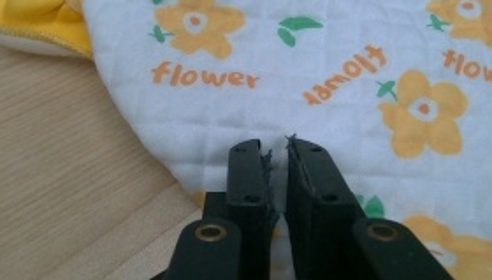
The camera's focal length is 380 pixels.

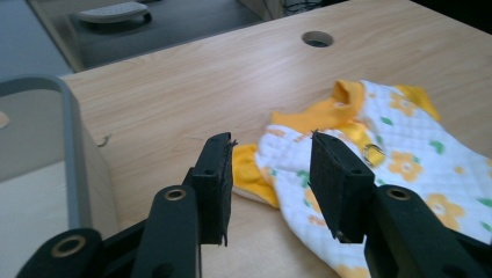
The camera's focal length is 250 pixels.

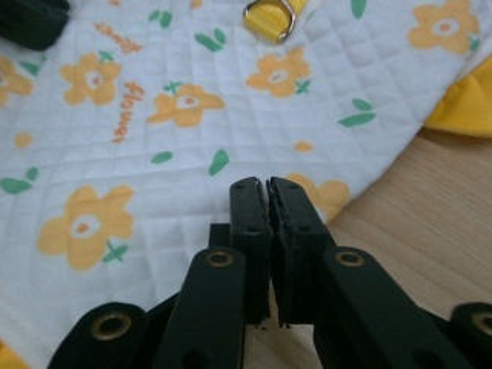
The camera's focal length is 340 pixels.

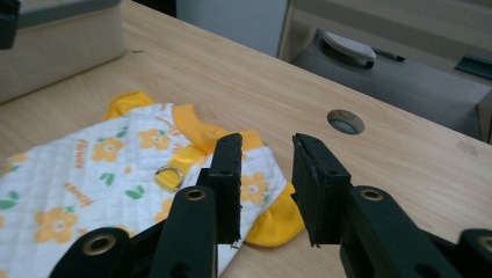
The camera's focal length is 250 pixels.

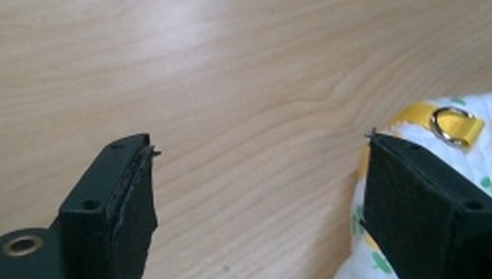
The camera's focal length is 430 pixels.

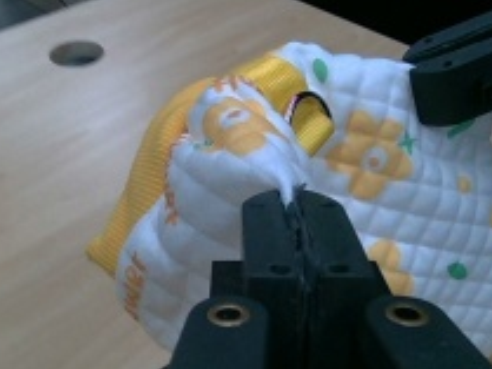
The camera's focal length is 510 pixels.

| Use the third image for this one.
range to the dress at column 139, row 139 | 0.128 m |
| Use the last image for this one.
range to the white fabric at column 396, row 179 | 0.187 m |
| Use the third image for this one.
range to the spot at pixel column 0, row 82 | 0.144 m |
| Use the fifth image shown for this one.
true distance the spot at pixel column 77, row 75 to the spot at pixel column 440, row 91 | 0.249 m |
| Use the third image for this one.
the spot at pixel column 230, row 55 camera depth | 0.153 m |
